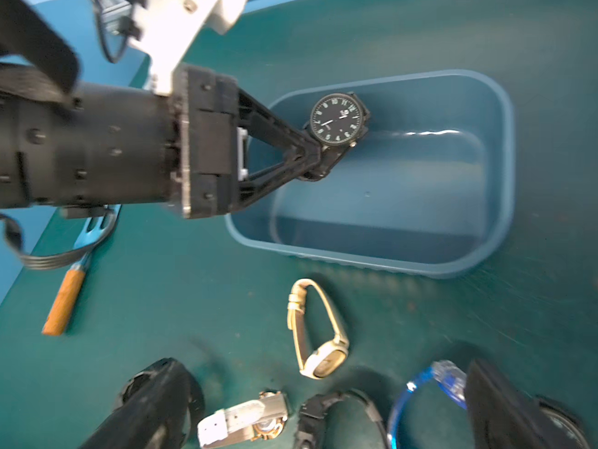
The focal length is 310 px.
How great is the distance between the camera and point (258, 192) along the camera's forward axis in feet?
0.57

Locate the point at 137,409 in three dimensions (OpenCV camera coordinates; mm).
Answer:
(-38, 41, 78)

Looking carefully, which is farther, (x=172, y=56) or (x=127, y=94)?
(x=172, y=56)

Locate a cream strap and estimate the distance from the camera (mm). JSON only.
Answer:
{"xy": [316, 323], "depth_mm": 294}

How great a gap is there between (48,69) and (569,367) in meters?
0.32

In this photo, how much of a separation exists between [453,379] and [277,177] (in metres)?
0.17

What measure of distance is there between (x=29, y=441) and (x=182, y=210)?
44.3cm

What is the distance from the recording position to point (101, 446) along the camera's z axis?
2.70 inches

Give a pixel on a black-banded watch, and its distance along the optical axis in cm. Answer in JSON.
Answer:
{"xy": [336, 437], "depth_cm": 25.0}

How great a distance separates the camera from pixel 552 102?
0.27m

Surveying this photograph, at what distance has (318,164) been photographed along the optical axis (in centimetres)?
20.5

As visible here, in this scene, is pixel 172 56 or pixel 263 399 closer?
pixel 172 56

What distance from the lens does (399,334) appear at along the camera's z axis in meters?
0.26

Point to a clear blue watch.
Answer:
[441,405]

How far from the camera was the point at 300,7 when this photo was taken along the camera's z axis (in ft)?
1.71

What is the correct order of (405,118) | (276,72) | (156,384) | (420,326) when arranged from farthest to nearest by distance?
(276,72)
(405,118)
(420,326)
(156,384)

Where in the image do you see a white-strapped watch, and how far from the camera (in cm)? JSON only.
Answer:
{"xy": [240, 423], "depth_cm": 23.4}

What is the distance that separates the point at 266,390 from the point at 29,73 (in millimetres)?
269

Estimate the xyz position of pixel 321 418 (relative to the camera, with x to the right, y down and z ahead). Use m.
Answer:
(0.017, 0.128, 0.224)

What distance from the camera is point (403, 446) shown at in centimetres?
22.8

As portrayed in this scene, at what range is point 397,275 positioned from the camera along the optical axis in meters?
0.27
